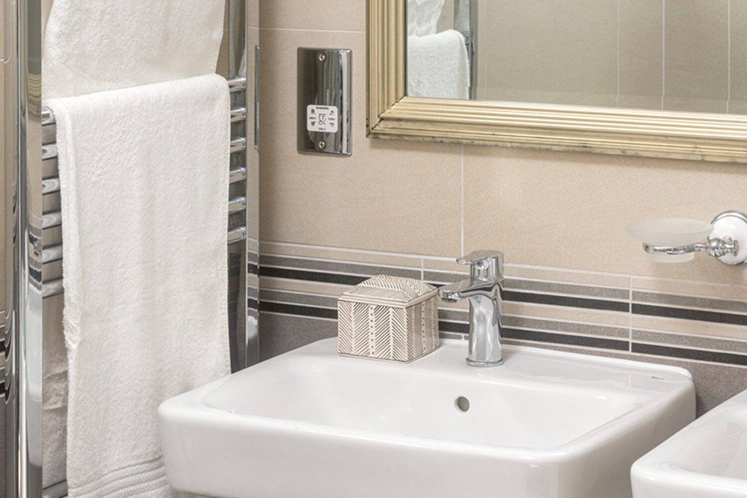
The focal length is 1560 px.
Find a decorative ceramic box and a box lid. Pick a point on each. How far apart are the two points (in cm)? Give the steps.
Decorative ceramic box: pixel (388, 319), depth ≈ 186.7 cm
Box lid: pixel (390, 291), depth ≈ 187.7 cm
Gap across the image ≈ 3.4 cm
Depth gap = 187.7 - 186.7 = 1.0 cm
Straight-line distance = √(gap across the image² + depth gap²) = √(3.4² + 1.0²) = 3.5 cm
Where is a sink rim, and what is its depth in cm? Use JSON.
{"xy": [458, 445], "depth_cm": 158.3}
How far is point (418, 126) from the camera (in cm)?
192.0
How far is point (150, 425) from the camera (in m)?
1.802
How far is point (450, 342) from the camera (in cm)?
195.9
